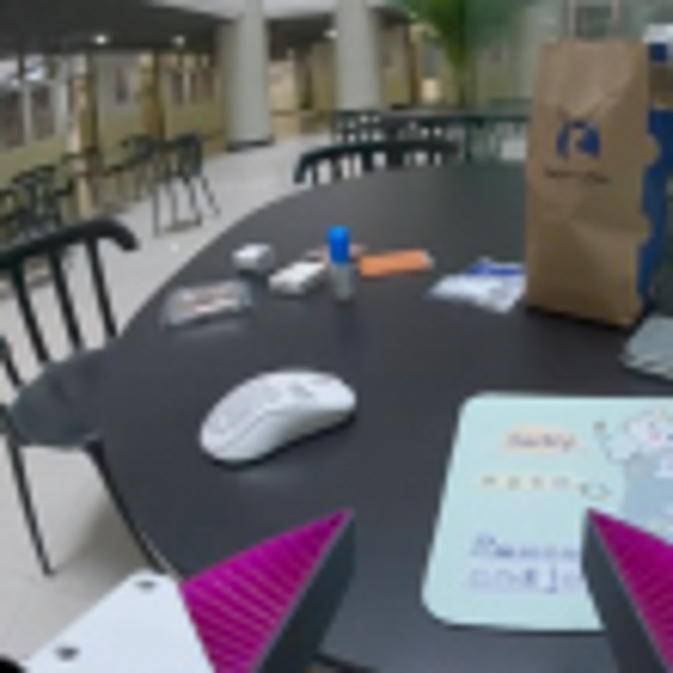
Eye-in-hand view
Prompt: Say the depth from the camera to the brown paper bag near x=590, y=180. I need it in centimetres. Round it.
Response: 44 centimetres or so.

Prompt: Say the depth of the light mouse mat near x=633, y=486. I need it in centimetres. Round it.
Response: 29 centimetres or so.

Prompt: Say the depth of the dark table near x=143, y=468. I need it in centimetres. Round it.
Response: 39 centimetres or so.

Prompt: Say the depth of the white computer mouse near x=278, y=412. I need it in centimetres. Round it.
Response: 39 centimetres or so.

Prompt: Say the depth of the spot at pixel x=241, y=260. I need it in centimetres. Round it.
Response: 77 centimetres or so.

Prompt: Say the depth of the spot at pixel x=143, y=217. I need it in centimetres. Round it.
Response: 543 centimetres or so.

